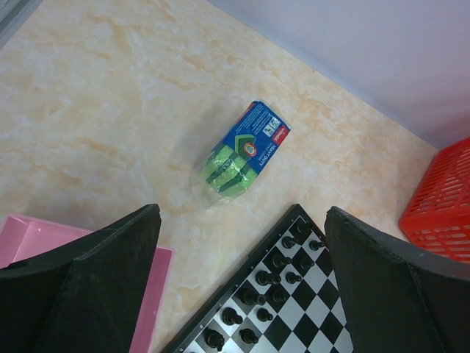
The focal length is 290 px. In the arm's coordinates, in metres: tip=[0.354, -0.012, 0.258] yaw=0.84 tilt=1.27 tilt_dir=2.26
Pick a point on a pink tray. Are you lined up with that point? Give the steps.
Pink tray: pixel (26, 237)
Spot straight below the gripper: (170, 248)
Gap right in the image ≈ -0.138 m
Gap up in the image ≈ 0.010 m
Image right, in the arm's axes = (cos(yaw), sin(yaw)) = (cos(0.84), sin(0.84)) = (0.667, 0.745)
Image up, in the arm's axes = (-sin(yaw), cos(yaw)) = (-0.745, 0.667)
Move = gap right × image right + gap up × image up = -0.138 × (0.667, 0.745) + 0.010 × (-0.745, 0.667) = (-0.099, -0.096) m
Target = tip + move = (0.354, -0.012) + (-0.099, -0.096) = (0.255, -0.108) m
Distance to move = √((-0.099)² + (-0.096)²) = 0.138 m
Lined up (within 0.02 m)? 0.138 ≥ 0.02, so no
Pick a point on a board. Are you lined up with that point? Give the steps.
Board: pixel (304, 309)
Spot straight below the gripper: (170, 248)
Gap right in the image ≈ 0.202 m
Gap up in the image ≈ -0.066 m
Image right, in the arm's axes = (cos(yaw), sin(yaw)) = (cos(0.84), sin(0.84)) = (0.667, 0.745)
Image up, in the arm's axes = (-sin(yaw), cos(yaw)) = (-0.745, 0.667)
Move = gap right × image right + gap up × image up = 0.202 × (0.667, 0.745) + (-0.066) × (-0.745, 0.667) = (0.184, 0.106) m
Target = tip + move = (0.354, -0.012) + (0.184, 0.106) = (0.538, 0.094) m
Distance to move = √(0.184² + 0.106²) = 0.212 m
Lined up (within 0.02 m)? 0.212 ≥ 0.02, so no
